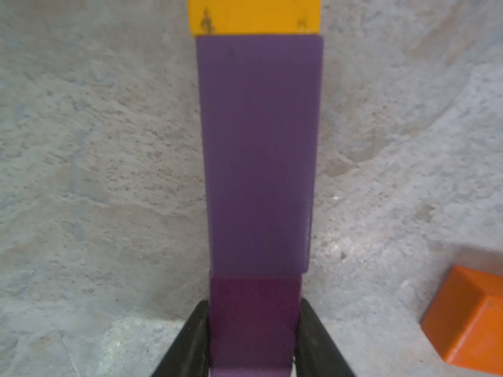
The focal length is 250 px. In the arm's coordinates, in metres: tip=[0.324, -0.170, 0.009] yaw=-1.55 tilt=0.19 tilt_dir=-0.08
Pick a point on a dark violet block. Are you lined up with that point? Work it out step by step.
Dark violet block: at (253, 310)
Where the gripper would land: (255, 307)
Offset right in the picture ≈ -0.001 m
Offset up in the picture ≈ 0.014 m
Picture right, in the arm's axes = (cos(yaw), sin(yaw)) = (cos(-1.55), sin(-1.55)) = (0.021, -1.000)
Picture up, in the arm's axes = (-sin(yaw), cos(yaw)) = (1.000, 0.021)
Move = offset right × picture right + offset up × picture up = -0.001 × (0.021, -1.000) + 0.014 × (1.000, 0.021) = (0.014, 0.001) m
New position = tip + move = (0.324, -0.170) + (0.014, 0.001) = (0.338, -0.169) m
Length of the move = √(0.014² + 0.001²) = 0.014 m
Lined up (within 0.02 m)? 0.014 < 0.02, so yes
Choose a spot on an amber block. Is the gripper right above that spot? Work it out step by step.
Amber block: at (499, 325)
Where the gripper would land: (255, 307)
Offset right in the picture ≈ 0.078 m
Offset up in the picture ≈ 0.007 m, after correcting for the viewing angle (in raw pixels, the point is below the landing spot)
Picture right, in the arm's axes = (cos(yaw), sin(yaw)) = (cos(-1.55), sin(-1.55)) = (0.021, -1.000)
Picture up, in the arm's axes = (-sin(yaw), cos(yaw)) = (1.000, 0.021)
Move = offset right × picture right + offset up × picture up = 0.078 × (0.021, -1.000) + 0.007 × (1.000, 0.021) = (0.009, -0.078) m
New position = tip + move = (0.324, -0.170) + (0.009, -0.078) = (0.333, -0.248) m
Length of the move = √(0.009² + (-0.078)²) = 0.079 m
Lined up (within 0.02 m)? 0.079 ≥ 0.02, so no
